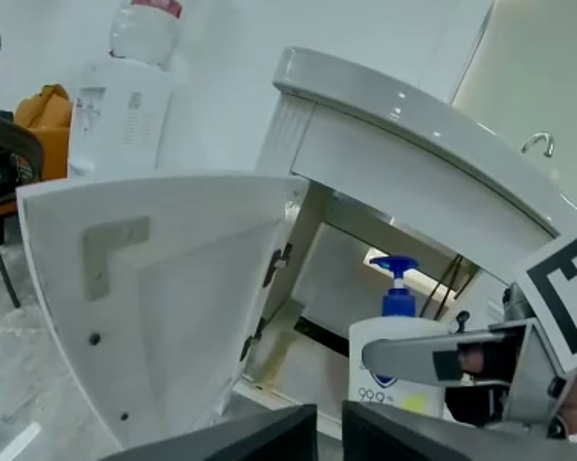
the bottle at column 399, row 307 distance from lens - 17.9 centimeters
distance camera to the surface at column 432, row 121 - 21.5 centimeters
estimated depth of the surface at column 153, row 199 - 11.4 centimeters
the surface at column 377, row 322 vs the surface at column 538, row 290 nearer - the surface at column 538, row 290
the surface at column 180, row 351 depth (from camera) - 19.5 centimeters
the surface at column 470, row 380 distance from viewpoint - 9.0 centimeters
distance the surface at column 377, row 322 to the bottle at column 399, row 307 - 2.5 centimeters
